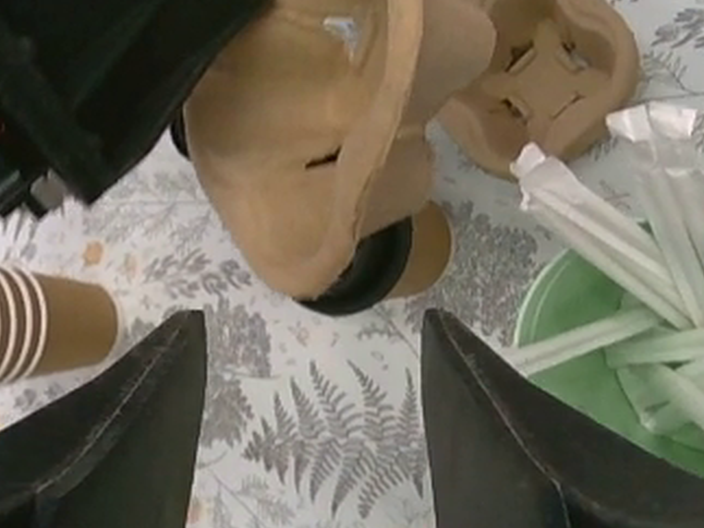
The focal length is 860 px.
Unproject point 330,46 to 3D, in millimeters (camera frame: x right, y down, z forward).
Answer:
(-7, -68, 265)

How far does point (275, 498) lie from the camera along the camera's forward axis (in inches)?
23.18

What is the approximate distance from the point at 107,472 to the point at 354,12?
208 mm

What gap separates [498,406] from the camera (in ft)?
0.33

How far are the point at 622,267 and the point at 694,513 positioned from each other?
27.9 centimetres

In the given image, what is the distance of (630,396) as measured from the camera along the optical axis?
1.411ft

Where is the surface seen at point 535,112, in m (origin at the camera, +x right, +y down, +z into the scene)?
(0.103, -0.086, 0.486)

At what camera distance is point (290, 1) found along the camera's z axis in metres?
0.26

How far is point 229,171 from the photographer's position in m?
0.25

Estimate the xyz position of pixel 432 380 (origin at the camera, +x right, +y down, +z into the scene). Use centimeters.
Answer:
(1.2, 1.8, 13.3)

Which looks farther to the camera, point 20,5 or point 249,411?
point 249,411

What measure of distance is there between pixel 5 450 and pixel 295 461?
50.9 centimetres

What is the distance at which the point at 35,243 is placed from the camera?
739 millimetres

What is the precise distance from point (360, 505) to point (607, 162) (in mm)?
261

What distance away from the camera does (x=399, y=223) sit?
44.0 cm

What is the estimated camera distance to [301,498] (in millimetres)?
577

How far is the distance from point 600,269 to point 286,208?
171 millimetres

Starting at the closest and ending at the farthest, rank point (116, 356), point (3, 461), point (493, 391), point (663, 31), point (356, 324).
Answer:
point (3, 461) < point (493, 391) < point (663, 31) < point (356, 324) < point (116, 356)

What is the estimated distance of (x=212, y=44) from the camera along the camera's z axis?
23.1 cm

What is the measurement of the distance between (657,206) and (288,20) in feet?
0.47

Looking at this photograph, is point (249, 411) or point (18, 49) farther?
point (249, 411)

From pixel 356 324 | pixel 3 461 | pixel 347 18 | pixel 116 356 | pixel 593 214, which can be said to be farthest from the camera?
pixel 116 356

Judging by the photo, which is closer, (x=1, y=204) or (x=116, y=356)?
(x=1, y=204)
